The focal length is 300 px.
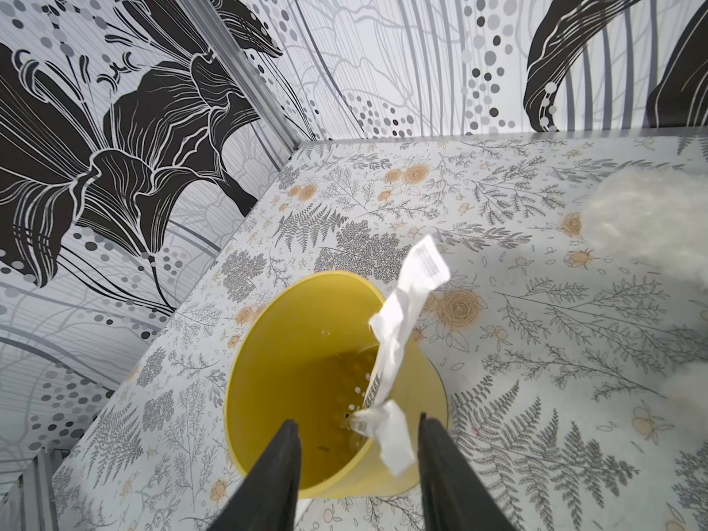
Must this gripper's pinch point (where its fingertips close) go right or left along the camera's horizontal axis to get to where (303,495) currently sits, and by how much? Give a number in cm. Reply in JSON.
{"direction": "left", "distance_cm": 2.5}

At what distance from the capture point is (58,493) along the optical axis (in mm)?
451

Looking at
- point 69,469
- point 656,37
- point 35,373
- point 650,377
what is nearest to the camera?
point 650,377

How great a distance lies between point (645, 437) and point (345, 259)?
0.330 m

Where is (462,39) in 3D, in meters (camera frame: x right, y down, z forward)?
(0.137, -0.266, 0.371)

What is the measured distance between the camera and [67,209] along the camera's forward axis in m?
0.487

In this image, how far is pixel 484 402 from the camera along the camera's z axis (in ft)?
0.832

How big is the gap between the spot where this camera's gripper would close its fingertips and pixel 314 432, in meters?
0.159

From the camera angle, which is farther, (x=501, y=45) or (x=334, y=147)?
(x=334, y=147)

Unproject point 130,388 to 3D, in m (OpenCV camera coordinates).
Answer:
(-0.371, 0.191, 0.502)

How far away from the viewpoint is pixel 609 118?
34.5 cm

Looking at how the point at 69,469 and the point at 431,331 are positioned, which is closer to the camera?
the point at 431,331

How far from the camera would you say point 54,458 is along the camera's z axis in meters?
0.526

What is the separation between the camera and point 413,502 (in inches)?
9.49

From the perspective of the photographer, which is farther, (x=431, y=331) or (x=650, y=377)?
(x=431, y=331)

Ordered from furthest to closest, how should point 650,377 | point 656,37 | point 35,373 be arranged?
point 35,373 > point 656,37 > point 650,377

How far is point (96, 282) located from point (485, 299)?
635 millimetres

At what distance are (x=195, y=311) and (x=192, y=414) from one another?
179 millimetres

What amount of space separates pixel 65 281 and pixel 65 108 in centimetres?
25.5

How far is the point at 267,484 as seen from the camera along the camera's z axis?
6.7 centimetres

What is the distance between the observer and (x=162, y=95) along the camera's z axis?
544 millimetres

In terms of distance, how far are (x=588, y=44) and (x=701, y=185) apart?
7.77 inches

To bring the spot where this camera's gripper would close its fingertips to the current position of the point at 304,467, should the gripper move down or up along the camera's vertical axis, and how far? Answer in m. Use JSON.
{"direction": "down", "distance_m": 0.072}

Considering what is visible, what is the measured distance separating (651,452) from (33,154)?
764 millimetres

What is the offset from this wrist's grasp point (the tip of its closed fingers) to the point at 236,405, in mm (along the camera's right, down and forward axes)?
(-74, 29, 89)

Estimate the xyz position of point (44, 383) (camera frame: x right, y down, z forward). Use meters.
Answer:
(-0.525, 0.188, 0.516)

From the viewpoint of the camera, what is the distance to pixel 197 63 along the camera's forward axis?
1.885 feet
